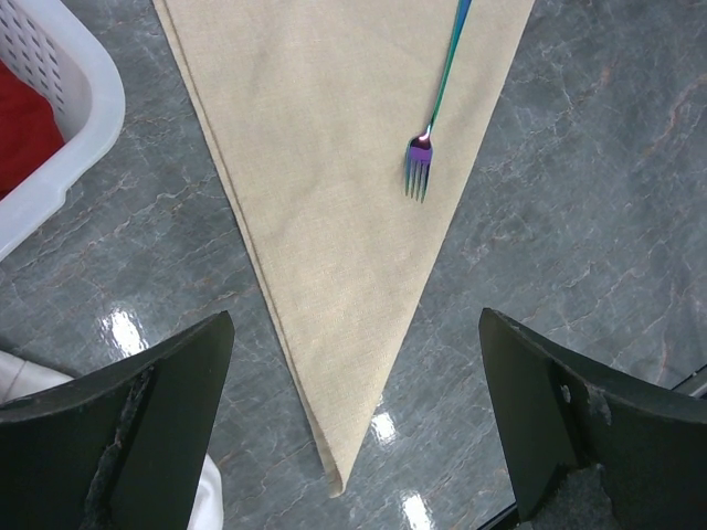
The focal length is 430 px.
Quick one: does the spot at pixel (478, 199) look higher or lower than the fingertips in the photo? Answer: higher
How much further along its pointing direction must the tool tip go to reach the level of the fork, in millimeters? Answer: 227 mm
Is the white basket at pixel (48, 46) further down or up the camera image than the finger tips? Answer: up
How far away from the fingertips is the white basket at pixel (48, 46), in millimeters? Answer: 200 mm
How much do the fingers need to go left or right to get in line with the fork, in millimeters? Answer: right by 52 mm
